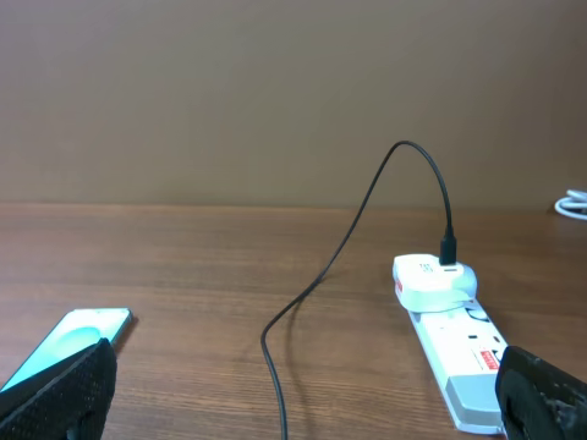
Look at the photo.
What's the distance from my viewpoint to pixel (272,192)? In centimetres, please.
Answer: It's about 64.9 centimetres away.
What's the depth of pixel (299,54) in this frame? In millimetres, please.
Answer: 550 millimetres from the camera.
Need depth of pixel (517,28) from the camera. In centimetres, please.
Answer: About 49.9 centimetres from the camera.
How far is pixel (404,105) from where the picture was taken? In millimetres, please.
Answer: 561 millimetres or so.
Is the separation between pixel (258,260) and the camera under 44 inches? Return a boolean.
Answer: True
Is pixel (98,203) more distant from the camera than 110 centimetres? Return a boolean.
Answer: False
